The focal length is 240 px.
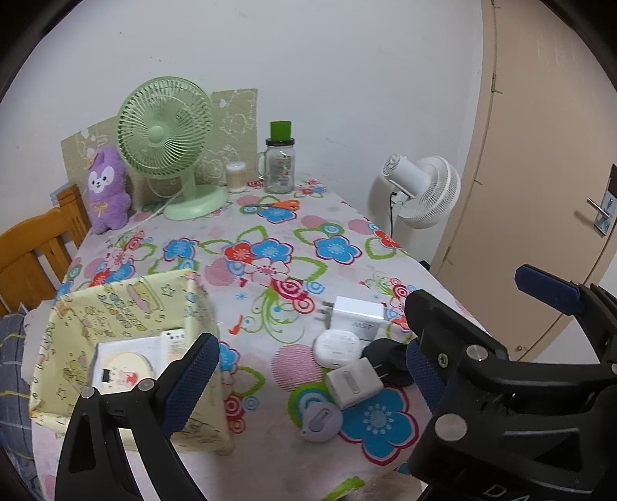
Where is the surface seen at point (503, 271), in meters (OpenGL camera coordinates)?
(0.976, -0.008, -0.909)

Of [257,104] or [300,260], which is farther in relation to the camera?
[257,104]

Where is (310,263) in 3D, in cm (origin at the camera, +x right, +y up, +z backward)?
(-0.1, 0.9, -37.7)

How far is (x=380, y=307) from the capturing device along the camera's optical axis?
0.256m

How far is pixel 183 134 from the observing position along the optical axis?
0.335 meters

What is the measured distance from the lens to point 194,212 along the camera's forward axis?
48.1 cm

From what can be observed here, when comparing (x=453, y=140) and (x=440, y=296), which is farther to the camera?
(x=453, y=140)

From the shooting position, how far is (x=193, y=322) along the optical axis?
0.554ft

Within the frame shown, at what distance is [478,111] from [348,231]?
106.8 centimetres

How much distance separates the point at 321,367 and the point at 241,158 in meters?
0.601

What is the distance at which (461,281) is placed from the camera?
1.199 m

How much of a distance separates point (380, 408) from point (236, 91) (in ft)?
2.384

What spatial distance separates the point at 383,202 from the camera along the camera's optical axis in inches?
37.44

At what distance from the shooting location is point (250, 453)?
0.546 feet

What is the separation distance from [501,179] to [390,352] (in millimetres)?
1112

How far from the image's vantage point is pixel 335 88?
0.570 metres

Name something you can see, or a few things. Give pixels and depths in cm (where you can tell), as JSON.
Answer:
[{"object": "large white charger", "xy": [356, 314], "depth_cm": 25.0}, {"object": "lilac round tag", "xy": [322, 420], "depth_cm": 19.0}, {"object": "door", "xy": [539, 155]}, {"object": "small white plug adapter", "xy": [352, 382], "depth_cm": 20.7}, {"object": "yellow fabric box", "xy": [126, 304], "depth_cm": 19.8}, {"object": "round white earbud case", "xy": [337, 347], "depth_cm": 24.4}]
